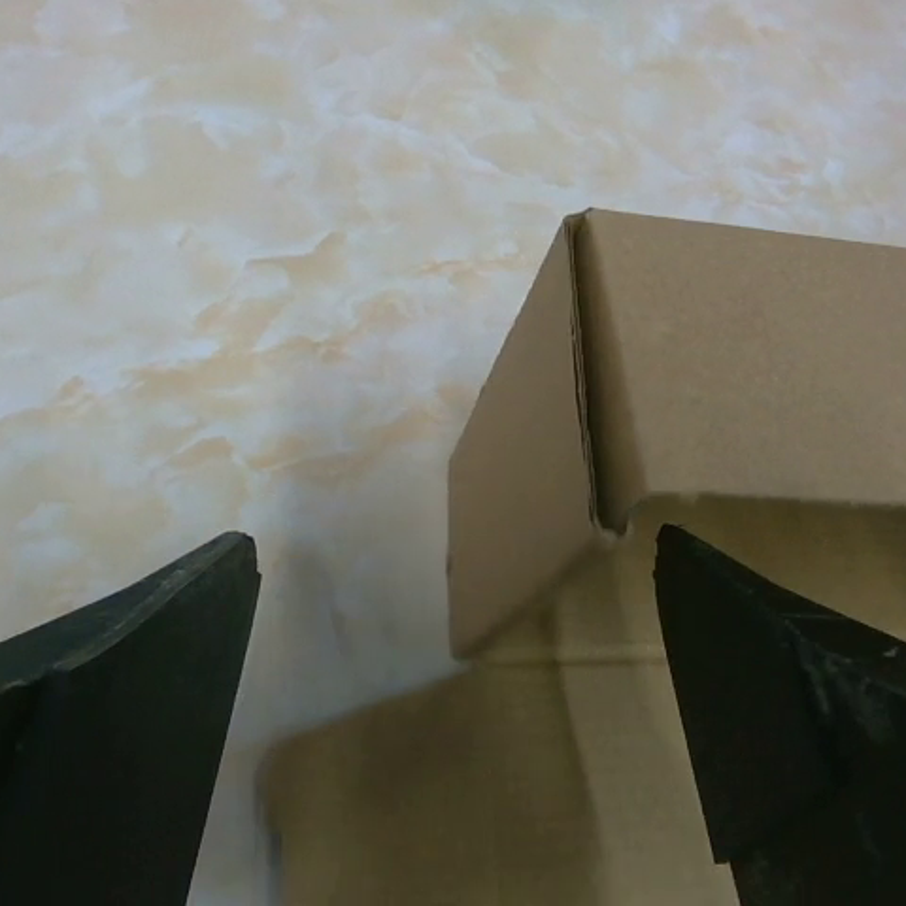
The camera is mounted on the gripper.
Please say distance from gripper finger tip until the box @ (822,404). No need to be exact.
The distance from the fingertips to the box @ (822,404) is 3 inches.
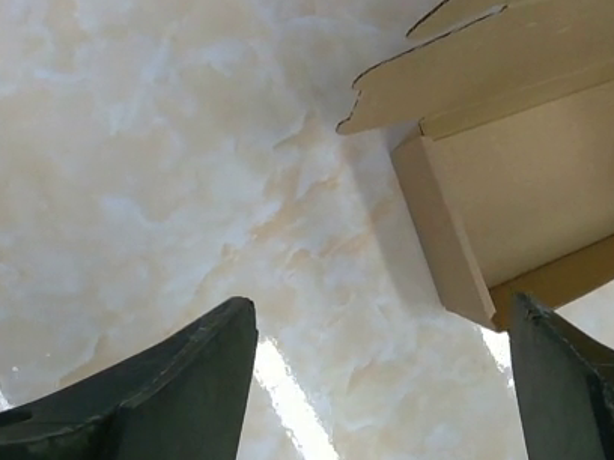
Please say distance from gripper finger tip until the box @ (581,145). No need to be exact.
The distance from the fingertips to the box @ (581,145) is 9 inches.
